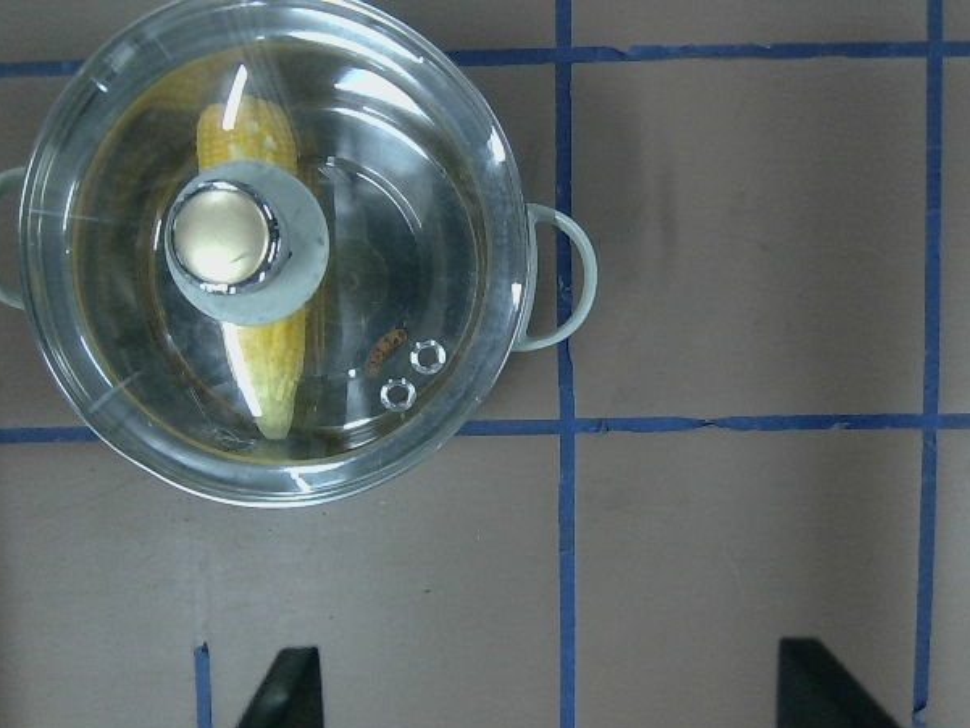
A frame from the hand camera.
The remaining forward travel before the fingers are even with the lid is 14.9 cm.
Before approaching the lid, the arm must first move 9.6 cm left and 10.4 cm up.
